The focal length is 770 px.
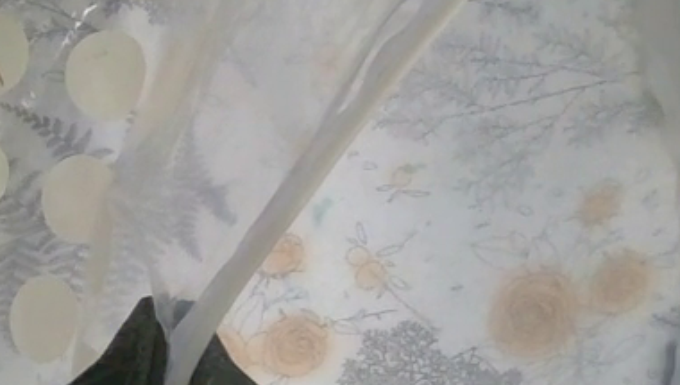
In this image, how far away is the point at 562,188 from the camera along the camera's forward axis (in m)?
0.347

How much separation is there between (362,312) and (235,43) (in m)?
0.122

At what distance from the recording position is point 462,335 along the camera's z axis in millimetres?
344

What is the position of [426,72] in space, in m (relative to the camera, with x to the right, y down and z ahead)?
(0.032, -0.047, 0.319)

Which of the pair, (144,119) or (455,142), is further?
(455,142)

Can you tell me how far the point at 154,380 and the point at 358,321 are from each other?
0.763 ft

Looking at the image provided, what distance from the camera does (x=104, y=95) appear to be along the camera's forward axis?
0.276 meters

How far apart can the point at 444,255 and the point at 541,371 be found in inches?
2.89

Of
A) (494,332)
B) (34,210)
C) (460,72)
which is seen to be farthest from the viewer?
(494,332)

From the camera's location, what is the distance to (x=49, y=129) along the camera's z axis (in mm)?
271

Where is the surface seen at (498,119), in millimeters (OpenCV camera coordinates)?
(61, -29, 332)

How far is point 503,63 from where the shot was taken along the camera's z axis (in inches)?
12.94

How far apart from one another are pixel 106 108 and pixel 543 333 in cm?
21.2

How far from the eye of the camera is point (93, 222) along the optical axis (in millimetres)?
280

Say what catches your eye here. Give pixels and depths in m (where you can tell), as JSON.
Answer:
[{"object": "zip-top bag", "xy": [133, 102], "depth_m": 0.281}, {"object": "white zipper", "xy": [346, 128]}]

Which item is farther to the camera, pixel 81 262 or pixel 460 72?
pixel 460 72

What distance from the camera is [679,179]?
365mm

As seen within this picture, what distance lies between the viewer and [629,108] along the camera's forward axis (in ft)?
1.151
